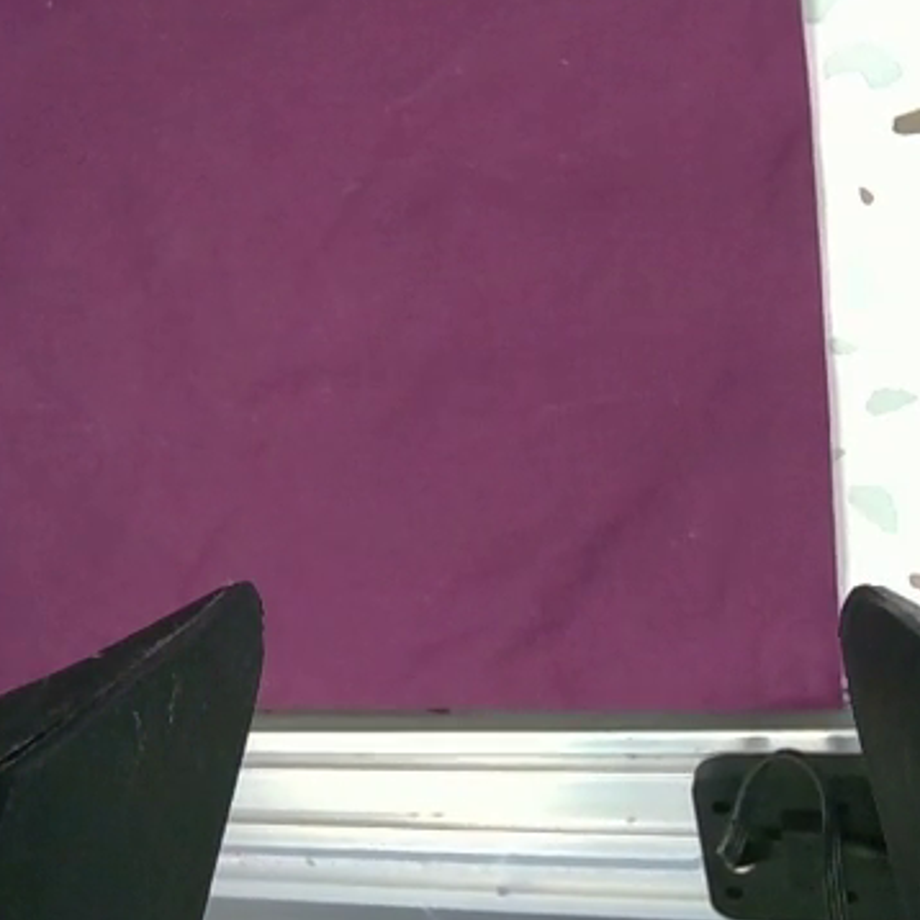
Input: Forward gap along the approach axis between gripper tips and the cloth at pixel (353,204)? Tell me briefly.
Output: 6.9 inches more.
Input: What's the lateral misalignment of the cloth at pixel (353,204) relative to the jaws? Tell me briefly.
Output: For the cloth at pixel (353,204): 2.4 inches left.
